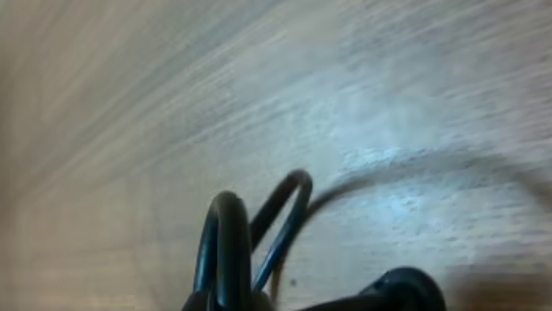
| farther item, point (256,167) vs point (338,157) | point (256,167) |
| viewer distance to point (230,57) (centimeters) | 27.8 |
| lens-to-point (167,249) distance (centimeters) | 32.8 |
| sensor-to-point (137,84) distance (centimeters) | 36.1 |
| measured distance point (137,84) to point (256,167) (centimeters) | 14.5 |
